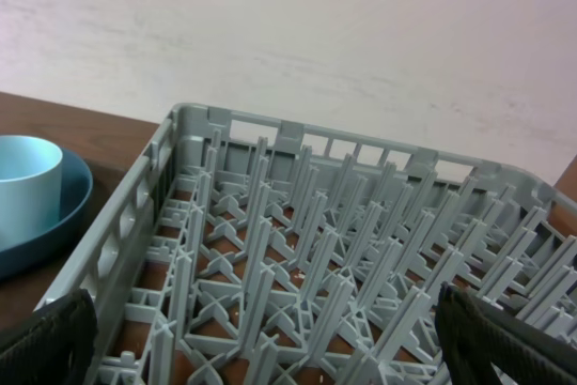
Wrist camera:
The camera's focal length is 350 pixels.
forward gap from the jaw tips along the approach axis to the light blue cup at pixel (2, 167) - 20.0 centimetres
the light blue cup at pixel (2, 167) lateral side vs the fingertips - left
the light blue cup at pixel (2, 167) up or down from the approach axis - down
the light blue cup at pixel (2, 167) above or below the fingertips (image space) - above
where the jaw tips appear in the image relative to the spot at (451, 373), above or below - above
